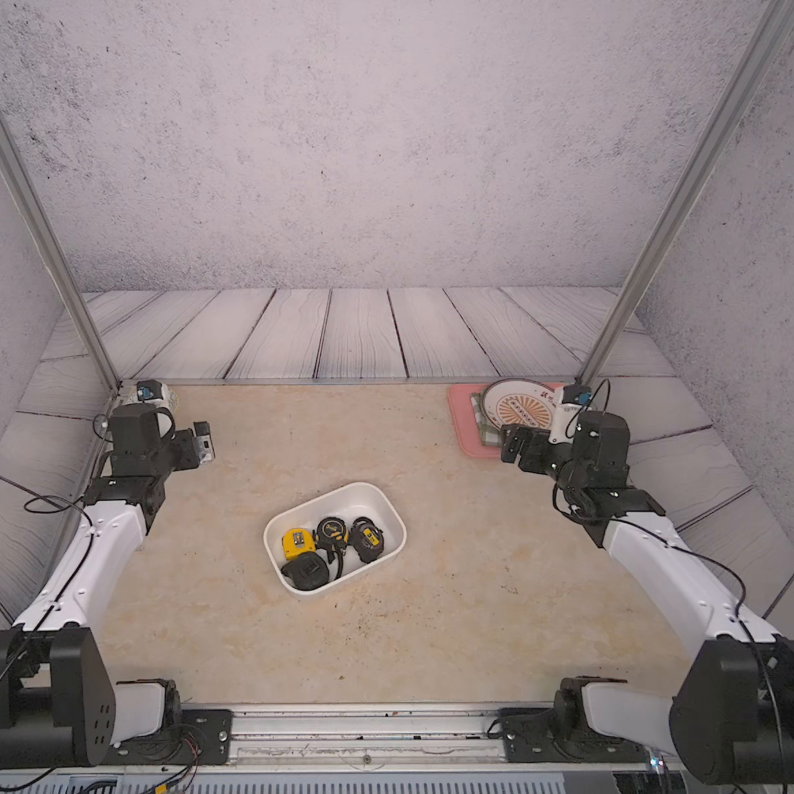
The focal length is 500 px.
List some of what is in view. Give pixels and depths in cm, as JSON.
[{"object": "large black tape measure", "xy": [309, 570], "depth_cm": 87.9}, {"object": "round black tape measure", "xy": [332, 534], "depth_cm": 93.0}, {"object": "white plastic storage box", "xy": [361, 499], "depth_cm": 96.8}, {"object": "black yellow tape measure", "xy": [367, 540], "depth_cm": 91.8}]
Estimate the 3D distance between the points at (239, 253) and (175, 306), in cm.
20.3
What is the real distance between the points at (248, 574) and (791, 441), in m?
0.880
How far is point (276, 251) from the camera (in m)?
1.020
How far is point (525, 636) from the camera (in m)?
0.847
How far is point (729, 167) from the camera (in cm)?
83.4
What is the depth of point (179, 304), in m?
1.113
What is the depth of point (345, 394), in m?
1.225
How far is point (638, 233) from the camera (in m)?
0.987
